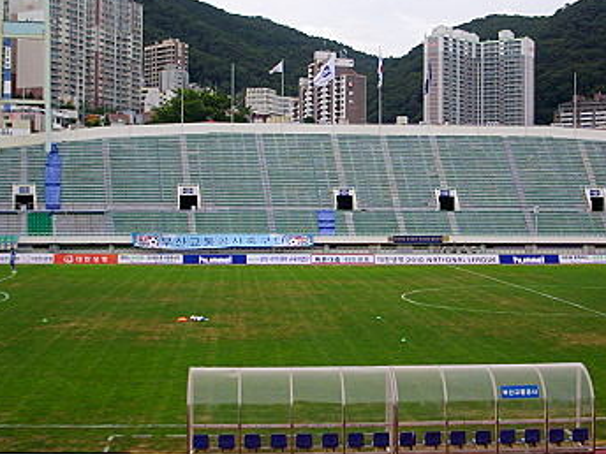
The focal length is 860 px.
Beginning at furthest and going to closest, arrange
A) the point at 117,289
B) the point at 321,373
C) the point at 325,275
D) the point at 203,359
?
the point at 325,275 > the point at 117,289 > the point at 203,359 > the point at 321,373

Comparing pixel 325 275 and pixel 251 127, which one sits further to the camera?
pixel 251 127

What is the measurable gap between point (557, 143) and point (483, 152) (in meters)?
6.41

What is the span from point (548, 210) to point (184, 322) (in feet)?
130

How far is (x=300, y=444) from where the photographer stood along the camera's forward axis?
15400 mm

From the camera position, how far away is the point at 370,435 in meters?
16.0

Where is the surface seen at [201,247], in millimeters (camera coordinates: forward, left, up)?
(56784, 6608, -1314)

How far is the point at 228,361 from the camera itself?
75.4 ft

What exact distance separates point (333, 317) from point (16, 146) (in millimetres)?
41421

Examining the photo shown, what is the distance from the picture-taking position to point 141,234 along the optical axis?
57.0 meters

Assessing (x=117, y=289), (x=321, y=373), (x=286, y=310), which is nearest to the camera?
(x=321, y=373)

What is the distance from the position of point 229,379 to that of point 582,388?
646 centimetres

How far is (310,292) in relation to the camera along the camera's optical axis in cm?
3833

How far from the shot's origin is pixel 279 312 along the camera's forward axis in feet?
106

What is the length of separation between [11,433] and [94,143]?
51.9 metres

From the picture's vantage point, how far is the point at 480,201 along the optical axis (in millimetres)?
63356

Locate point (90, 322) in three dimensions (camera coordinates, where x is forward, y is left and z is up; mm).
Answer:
(29634, 7167, -3240)

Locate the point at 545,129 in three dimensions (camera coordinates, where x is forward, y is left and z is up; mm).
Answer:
(71350, -20446, 8247)

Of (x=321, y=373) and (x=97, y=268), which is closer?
(x=321, y=373)

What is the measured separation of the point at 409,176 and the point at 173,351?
43591 mm

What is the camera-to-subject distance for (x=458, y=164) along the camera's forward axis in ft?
221

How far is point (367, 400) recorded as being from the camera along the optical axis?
607 inches

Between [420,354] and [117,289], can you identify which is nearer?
[420,354]
